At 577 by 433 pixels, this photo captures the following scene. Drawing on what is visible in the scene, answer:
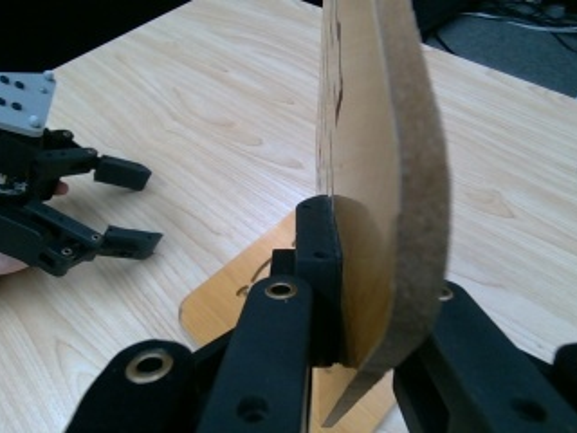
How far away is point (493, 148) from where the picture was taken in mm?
337

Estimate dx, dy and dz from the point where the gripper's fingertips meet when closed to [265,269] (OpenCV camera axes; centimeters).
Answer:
(-2.9, 3.1, 16.4)

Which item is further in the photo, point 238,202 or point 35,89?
point 238,202

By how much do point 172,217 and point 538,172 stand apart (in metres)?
0.305

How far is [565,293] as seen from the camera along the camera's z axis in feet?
0.828

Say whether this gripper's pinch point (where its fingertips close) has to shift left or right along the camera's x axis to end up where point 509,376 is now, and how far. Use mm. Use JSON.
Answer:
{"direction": "right", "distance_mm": 17}

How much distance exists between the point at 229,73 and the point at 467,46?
146.9cm

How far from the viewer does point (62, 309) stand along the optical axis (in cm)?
28.0

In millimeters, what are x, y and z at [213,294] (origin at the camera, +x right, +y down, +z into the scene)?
(-50, 53, 268)

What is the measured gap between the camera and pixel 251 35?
48.8 centimetres

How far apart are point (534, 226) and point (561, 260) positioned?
31mm

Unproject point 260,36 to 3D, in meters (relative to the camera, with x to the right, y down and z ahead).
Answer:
(-0.034, -0.221, 0.482)

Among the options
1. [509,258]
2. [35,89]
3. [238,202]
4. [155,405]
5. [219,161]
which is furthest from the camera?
[219,161]

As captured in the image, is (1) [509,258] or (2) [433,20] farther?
(2) [433,20]

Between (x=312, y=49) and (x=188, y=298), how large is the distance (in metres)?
0.327

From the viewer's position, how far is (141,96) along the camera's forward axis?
42.9 cm

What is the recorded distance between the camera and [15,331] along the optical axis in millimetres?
273

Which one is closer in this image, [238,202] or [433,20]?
[238,202]

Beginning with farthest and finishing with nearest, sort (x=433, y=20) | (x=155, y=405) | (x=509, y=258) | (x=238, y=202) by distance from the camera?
(x=433, y=20) → (x=238, y=202) → (x=509, y=258) → (x=155, y=405)

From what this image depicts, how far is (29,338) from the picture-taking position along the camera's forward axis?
26.9cm

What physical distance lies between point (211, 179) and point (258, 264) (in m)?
0.104

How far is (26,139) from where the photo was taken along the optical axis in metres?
0.230

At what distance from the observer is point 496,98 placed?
37.7cm

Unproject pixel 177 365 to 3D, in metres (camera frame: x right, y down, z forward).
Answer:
(-0.016, 0.022, 0.059)

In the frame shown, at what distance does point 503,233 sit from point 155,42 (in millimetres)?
453

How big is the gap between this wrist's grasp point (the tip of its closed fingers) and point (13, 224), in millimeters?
208

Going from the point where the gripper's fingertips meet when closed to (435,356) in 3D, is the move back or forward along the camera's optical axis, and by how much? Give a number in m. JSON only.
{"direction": "back", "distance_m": 0.051}
